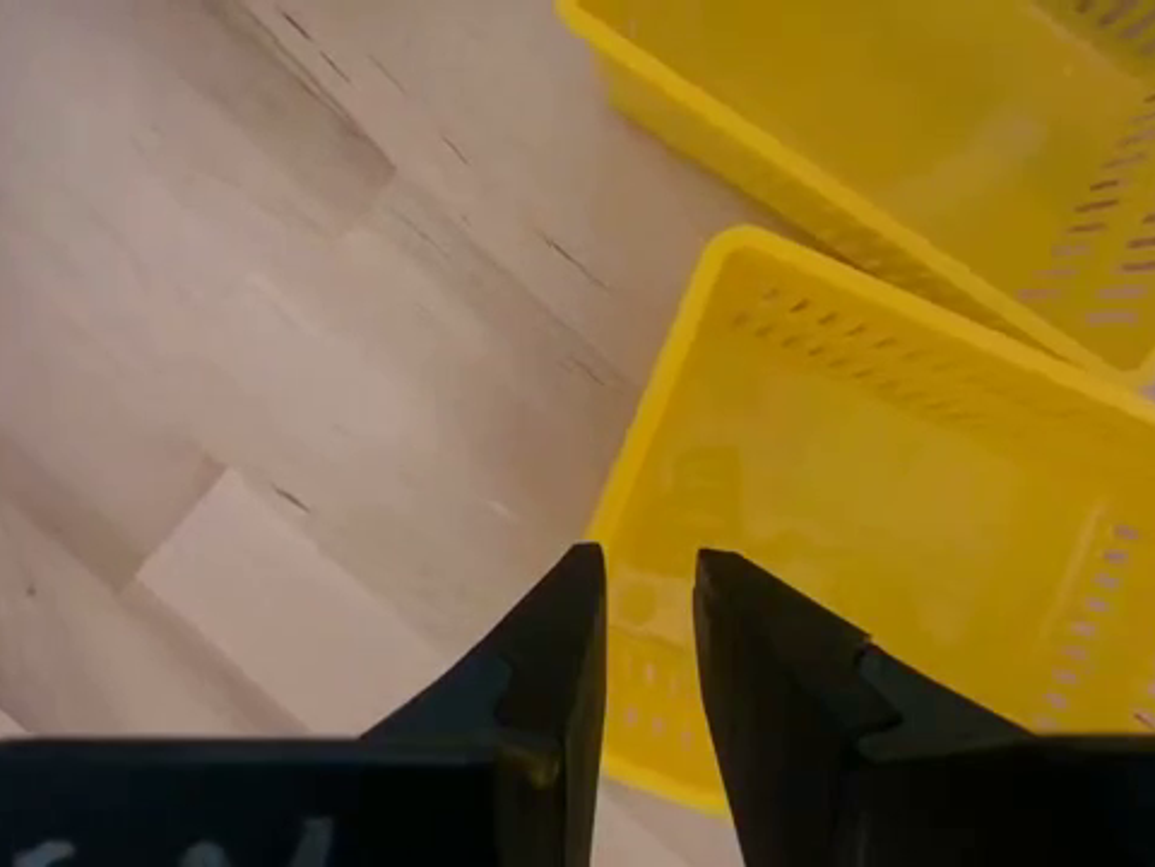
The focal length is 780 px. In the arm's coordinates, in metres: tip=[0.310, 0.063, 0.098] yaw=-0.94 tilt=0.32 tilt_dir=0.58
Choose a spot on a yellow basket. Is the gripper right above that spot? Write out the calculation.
Yellow basket: at (1031, 152)
Going straight down, the gripper lands at: (615, 489)
Offset right in the picture ≈ 0.116 m
Offset up in the picture ≈ 0.096 m
Picture right, in the arm's axes = (cos(yaw), sin(yaw)) = (cos(-0.94), sin(-0.94)) = (0.590, -0.808)
Picture up, in the arm's axes = (-sin(yaw), cos(yaw)) = (0.808, 0.590)
Move = offset right × picture right + offset up × picture up = 0.116 × (0.590, -0.808) + 0.096 × (0.808, 0.590) = (0.146, -0.037) m
Target = tip + move = (0.310, 0.063) + (0.146, -0.037) = (0.456, 0.026) m
Distance to move = √(0.146² + (-0.037)²) = 0.151 m
Lined up (within 0.02 m)? 0.151 ≥ 0.02, so no
